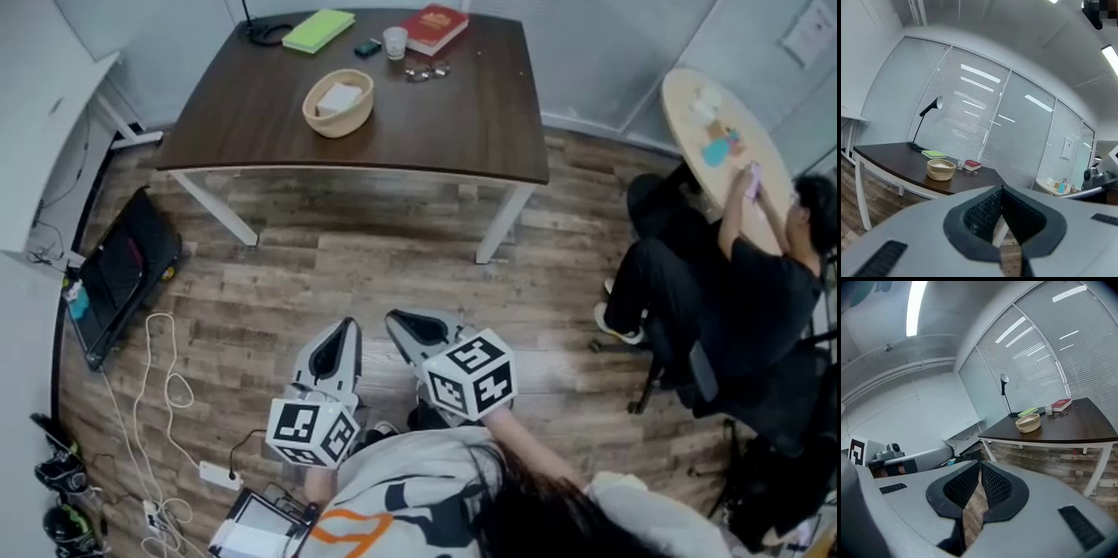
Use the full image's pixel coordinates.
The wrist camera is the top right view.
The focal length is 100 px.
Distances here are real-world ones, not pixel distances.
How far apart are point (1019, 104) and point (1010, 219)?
5.594 feet

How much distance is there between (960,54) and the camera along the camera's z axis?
1.407m

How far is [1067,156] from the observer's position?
168.3 centimetres

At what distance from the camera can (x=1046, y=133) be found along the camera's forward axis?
1.595 meters

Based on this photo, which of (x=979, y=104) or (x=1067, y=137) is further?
(x=1067, y=137)

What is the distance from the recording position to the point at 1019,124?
1.528 meters

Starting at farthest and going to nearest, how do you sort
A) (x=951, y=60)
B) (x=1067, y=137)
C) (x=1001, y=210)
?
1. (x=1067, y=137)
2. (x=951, y=60)
3. (x=1001, y=210)

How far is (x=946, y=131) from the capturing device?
1.397m

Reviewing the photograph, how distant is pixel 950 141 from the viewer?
1.400 meters

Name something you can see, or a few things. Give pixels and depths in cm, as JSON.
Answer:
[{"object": "basket", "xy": [941, 169], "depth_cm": 59.6}]

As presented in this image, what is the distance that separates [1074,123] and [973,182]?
2569mm

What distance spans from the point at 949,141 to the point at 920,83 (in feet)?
3.186

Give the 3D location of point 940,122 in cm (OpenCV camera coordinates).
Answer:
(-54.1, -21.3, 138.7)

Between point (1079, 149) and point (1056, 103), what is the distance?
54.81 inches

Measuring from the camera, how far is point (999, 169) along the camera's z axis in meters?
1.495

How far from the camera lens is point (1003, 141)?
149.7 centimetres

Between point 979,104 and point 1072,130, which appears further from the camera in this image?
point 1072,130

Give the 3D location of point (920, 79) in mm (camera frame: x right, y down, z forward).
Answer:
(-910, -868, 1344)
